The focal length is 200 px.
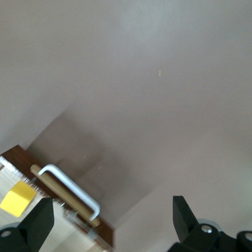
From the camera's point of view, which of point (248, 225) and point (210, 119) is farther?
point (248, 225)

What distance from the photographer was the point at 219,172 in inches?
23.74

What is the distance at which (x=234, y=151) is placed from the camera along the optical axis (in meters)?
0.586

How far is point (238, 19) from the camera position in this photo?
50.0cm

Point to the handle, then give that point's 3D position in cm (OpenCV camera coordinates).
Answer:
(74,187), at (-11.9, 14.1, 46.7)

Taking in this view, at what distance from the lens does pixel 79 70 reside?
0.538 m

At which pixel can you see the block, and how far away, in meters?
(17,198), 0.443 meters

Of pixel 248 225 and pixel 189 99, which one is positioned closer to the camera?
pixel 189 99

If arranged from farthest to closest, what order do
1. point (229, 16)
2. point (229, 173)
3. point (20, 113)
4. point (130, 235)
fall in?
point (130, 235), point (229, 173), point (20, 113), point (229, 16)

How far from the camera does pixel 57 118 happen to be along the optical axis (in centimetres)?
57.0

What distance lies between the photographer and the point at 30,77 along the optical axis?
54.3 centimetres

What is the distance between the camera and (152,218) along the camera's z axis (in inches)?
24.99

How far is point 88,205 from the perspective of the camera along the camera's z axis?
19.78 inches

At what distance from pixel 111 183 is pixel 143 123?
0.689 feet

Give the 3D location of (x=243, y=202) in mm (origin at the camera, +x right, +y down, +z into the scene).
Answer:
(362, 236, 619)

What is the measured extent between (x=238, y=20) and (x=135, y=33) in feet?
0.845

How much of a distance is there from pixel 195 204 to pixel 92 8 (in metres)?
0.621

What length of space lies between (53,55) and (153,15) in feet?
0.899

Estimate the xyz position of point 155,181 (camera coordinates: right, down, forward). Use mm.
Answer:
(89, 166, 612)
